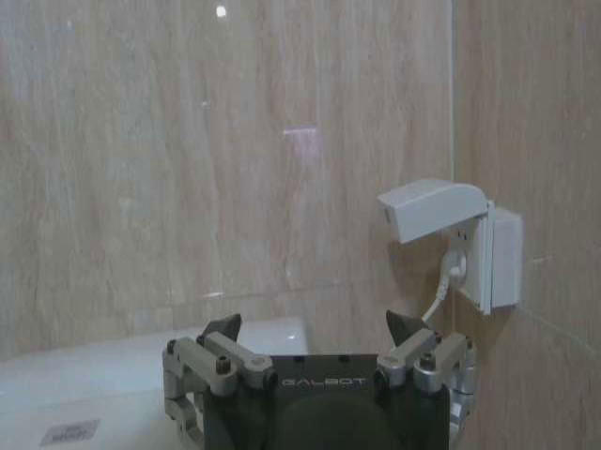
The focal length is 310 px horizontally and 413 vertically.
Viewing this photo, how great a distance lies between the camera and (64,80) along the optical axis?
1.321 feet

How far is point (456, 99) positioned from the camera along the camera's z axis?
0.423m

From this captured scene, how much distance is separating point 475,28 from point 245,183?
33.5 centimetres

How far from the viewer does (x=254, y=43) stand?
0.414 meters

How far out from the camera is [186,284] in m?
0.443

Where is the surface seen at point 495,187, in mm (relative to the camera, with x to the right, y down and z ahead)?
(234, -39, 368)

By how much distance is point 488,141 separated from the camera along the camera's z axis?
0.373 meters

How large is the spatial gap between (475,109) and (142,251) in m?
0.479

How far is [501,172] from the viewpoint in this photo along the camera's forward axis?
357mm

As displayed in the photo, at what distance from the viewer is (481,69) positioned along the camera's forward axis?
0.376 meters

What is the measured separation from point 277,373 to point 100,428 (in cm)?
19.3

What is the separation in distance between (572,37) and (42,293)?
2.195 ft

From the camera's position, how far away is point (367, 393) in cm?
12.4

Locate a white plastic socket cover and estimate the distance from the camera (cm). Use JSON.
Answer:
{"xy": [441, 212], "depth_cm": 32.6}

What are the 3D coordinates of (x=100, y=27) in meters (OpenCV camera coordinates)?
(-0.269, -0.201, 0.398)
